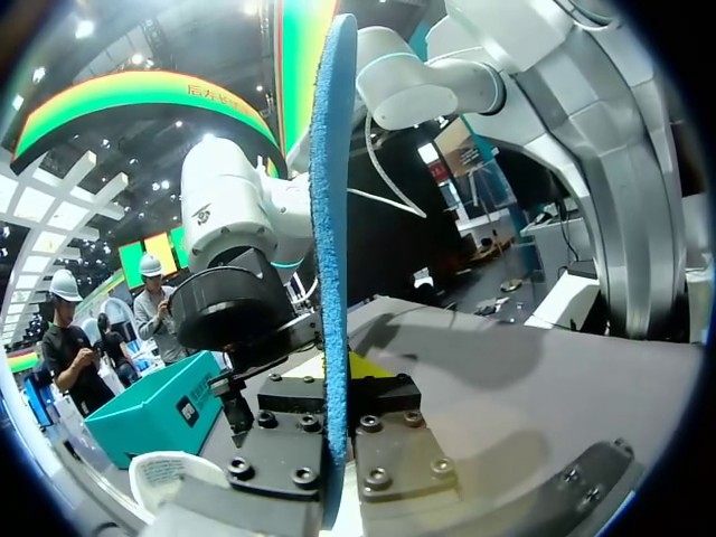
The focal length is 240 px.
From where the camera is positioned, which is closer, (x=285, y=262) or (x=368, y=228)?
(x=285, y=262)

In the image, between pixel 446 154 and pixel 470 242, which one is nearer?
pixel 470 242

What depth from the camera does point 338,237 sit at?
0.227 ft

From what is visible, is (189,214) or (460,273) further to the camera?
(460,273)

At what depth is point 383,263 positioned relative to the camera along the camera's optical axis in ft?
7.810

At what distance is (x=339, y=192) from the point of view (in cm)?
6.9

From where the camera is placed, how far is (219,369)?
56.3 cm

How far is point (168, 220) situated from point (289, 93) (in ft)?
14.835

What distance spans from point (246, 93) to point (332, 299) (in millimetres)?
5161

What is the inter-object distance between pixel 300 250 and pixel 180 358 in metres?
1.755

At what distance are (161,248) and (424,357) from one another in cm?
693.8

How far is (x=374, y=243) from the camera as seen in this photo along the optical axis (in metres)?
2.358

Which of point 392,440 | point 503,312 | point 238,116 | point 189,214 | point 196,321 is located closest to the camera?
point 392,440

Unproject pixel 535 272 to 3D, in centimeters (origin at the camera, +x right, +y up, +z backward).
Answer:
(190.8, -4.7, -189.1)

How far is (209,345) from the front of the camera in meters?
0.132

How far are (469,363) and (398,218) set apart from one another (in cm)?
229.4

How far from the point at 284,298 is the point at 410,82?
1.056 feet

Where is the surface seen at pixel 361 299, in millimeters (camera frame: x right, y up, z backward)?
(115, -305, -2296)

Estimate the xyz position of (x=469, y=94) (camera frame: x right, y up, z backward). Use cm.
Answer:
(21.1, 30.6, -29.4)

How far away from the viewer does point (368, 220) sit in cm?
234.7

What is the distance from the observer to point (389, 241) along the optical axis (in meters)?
2.415

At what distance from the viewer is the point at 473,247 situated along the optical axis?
309.7cm

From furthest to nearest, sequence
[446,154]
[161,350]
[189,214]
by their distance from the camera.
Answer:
[446,154]
[161,350]
[189,214]
